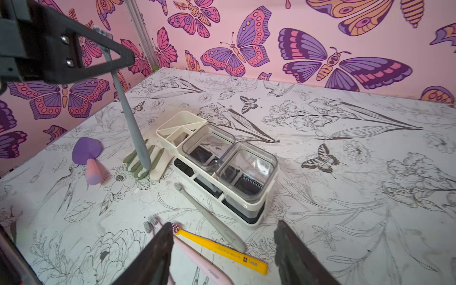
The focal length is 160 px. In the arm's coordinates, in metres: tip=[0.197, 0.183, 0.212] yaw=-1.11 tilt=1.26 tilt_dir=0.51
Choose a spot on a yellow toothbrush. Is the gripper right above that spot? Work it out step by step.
Yellow toothbrush: at (250, 262)
Where the gripper would land: (245, 282)
Error right in the image ≈ 0.011 m
Error up in the image ≈ 0.020 m
Image right, in the arm's axes = (cos(yaw), sin(yaw)) = (cos(-1.11), sin(-1.11)) = (0.445, -0.896)
Image up, in the arm's axes = (-sin(yaw), cos(yaw)) = (0.896, 0.445)
Move = error right · image right + error up · image up = 0.011 · (0.445, -0.896) + 0.020 · (0.896, 0.445) = (0.023, -0.001) m
Goal = tip + move = (0.197, 0.183) + (0.023, -0.001) = (0.220, 0.182) m
Distance to move = √(0.023² + (-0.001)²) = 0.023 m
Lined up (within 0.02 m)? 0.023 ≥ 0.02, so no
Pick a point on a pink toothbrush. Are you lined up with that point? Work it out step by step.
Pink toothbrush: at (208, 268)
Where the gripper would land: (245, 282)
Error right in the image ≈ -0.056 m
Error up in the image ≈ 0.015 m
Image right, in the arm's axes = (cos(yaw), sin(yaw)) = (cos(-1.11), sin(-1.11)) = (0.445, -0.896)
Image up, in the arm's axes = (-sin(yaw), cos(yaw)) = (0.896, 0.445)
Move = error right · image right + error up · image up = -0.056 · (0.445, -0.896) + 0.015 · (0.896, 0.445) = (-0.011, 0.057) m
Goal = tip + move = (0.197, 0.183) + (-0.011, 0.057) = (0.186, 0.240) m
Distance to move = √((-0.011)² + 0.057²) = 0.058 m
Lined up (within 0.02 m)? 0.058 ≥ 0.02, so no
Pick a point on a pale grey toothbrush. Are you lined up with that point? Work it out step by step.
Pale grey toothbrush: at (233, 239)
Where the gripper would land: (245, 282)
Error right in the image ≈ -0.014 m
Error up in the image ≈ 0.050 m
Image right, in the arm's axes = (cos(yaw), sin(yaw)) = (cos(-1.11), sin(-1.11)) = (0.445, -0.896)
Image up, in the arm's axes = (-sin(yaw), cos(yaw)) = (0.896, 0.445)
Move = error right · image right + error up · image up = -0.014 · (0.445, -0.896) + 0.050 · (0.896, 0.445) = (0.039, 0.035) m
Goal = tip + move = (0.197, 0.183) + (0.039, 0.035) = (0.236, 0.218) m
Distance to move = √(0.039² + 0.035²) = 0.052 m
Lined up (within 0.02 m)? 0.052 ≥ 0.02, so no
